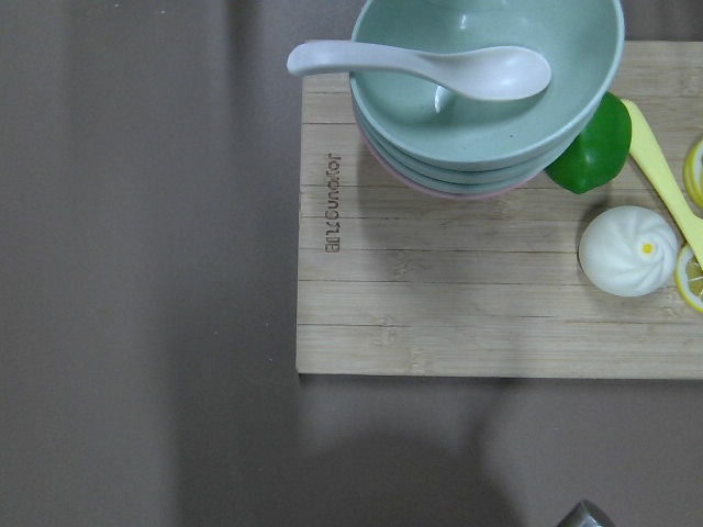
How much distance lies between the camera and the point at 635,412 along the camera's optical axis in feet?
1.16

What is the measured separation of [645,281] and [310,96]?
256mm

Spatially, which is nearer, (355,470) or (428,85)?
(428,85)

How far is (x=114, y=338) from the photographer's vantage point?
36.6 cm

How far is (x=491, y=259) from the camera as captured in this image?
0.35 metres

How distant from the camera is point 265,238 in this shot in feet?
1.21

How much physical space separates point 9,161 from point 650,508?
0.52m

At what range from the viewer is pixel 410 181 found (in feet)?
0.97

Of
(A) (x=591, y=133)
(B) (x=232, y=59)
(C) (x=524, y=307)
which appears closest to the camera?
(A) (x=591, y=133)

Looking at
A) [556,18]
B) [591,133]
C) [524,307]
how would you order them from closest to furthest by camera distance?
[556,18], [591,133], [524,307]

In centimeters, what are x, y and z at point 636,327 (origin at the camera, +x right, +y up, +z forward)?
(19.5, -4.5, 34.8)

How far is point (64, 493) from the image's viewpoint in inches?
14.13

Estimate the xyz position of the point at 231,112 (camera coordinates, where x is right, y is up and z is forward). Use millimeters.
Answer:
(-90, 111, 377)

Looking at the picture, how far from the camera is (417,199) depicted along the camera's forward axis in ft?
1.17

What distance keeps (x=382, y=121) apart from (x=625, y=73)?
20.5cm

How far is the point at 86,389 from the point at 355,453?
19.8 cm

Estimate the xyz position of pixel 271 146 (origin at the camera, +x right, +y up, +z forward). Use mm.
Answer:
(-60, 85, 374)

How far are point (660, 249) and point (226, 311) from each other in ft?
0.95

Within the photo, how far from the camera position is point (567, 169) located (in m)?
0.32

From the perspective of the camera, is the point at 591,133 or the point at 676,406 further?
the point at 676,406

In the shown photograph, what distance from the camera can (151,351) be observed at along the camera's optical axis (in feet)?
1.20

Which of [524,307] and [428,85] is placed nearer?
[428,85]

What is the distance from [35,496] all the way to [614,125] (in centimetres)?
46.3
